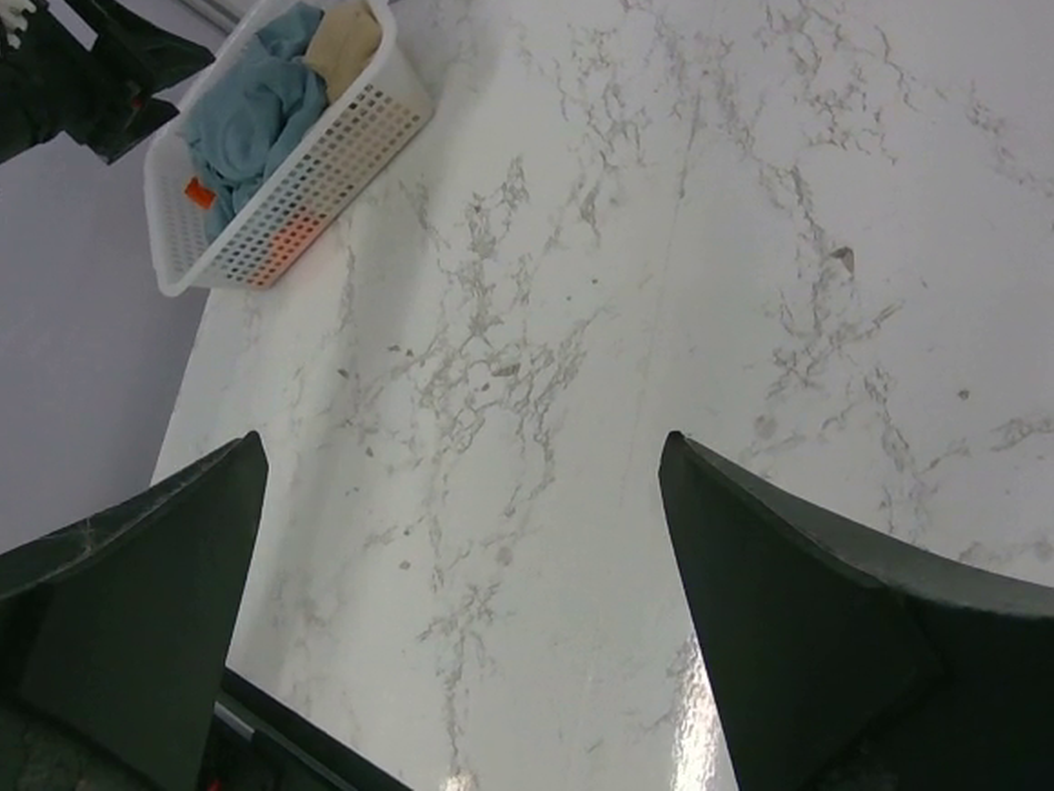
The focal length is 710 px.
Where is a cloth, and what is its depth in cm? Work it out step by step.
Pixel: (349, 35)
Edge pixels: (322, 75), (368, 6)
Apparent size = √((368 - 322)² + (75 - 6)²) = 83 px
Actual size ≈ 7.4 cm
Depth = focal length · actual size / apparent size = 710 · 7.4 / 83 = 63.3 cm
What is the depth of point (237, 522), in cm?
13.2
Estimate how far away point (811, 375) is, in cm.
39.8
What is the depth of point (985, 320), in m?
0.353
